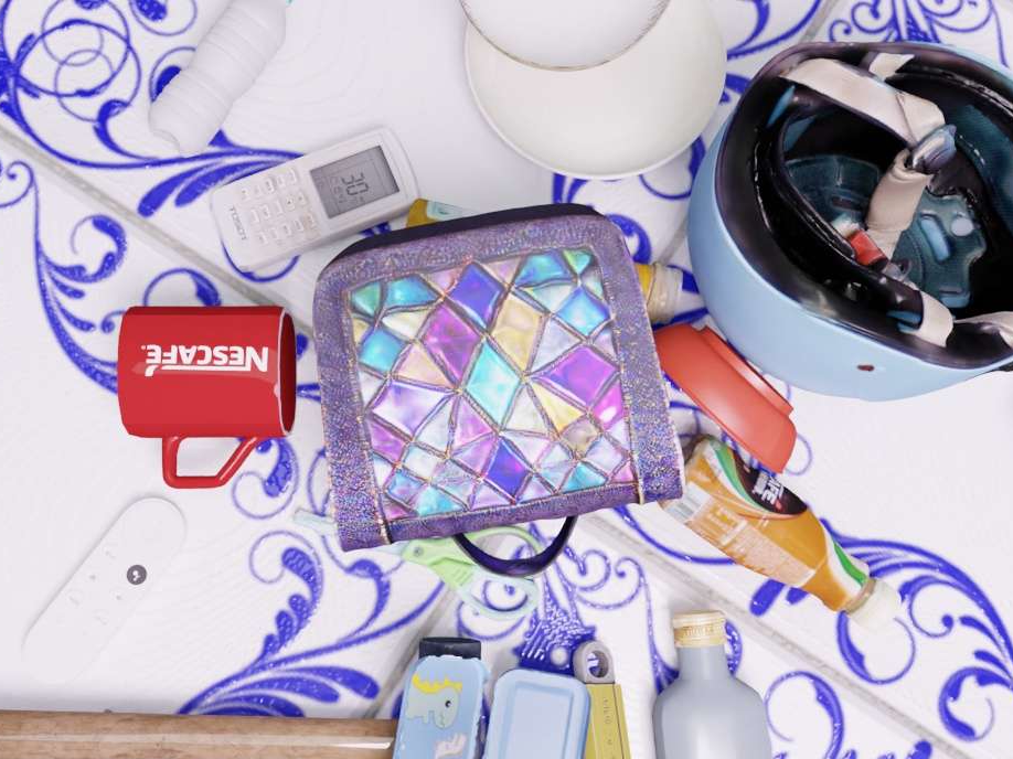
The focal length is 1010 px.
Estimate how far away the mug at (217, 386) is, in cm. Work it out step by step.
Edge pixels: (206, 306), (206, 488)
Physical size across the line of sight ≈ 11.6 cm
Apparent size = 488 - 306 = 182 px
Distance from the camera = focal length × physical size / apparent size = 1010 × 11.6 / 182 = 64.4 cm
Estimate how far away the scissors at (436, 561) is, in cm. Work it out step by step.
Edge pixels: (295, 521), (538, 542)
Physical size across the line of sight ≈ 16.2 cm
Apparent size = √((538 - 295)² + (542 - 521)²) = 244 px
Distance from the camera = focal length × physical size / apparent size = 1010 × 16.2 / 244 = 67.1 cm
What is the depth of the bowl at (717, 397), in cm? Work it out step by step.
Edge pixels: (657, 330), (790, 457)
Physical size across the line of sight ≈ 11.6 cm
Apparent size = √((790 - 657)² + (457 - 330)²) = 184 px
Distance from the camera = focal length × physical size / apparent size = 1010 × 11.6 / 184 = 63.7 cm
